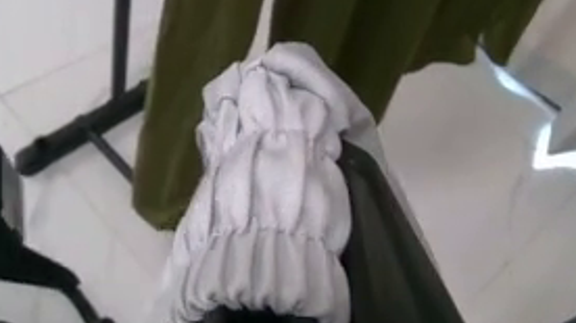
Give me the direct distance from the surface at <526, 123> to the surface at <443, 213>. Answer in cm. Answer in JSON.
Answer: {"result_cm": 32.3}
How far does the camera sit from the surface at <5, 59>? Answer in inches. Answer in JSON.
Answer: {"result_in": 47.8}
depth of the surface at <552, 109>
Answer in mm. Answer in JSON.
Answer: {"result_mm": 1480}
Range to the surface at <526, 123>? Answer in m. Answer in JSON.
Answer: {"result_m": 1.449}
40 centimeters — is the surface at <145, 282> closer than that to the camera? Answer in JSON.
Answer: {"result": false}
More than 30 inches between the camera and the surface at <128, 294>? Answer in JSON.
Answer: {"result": true}
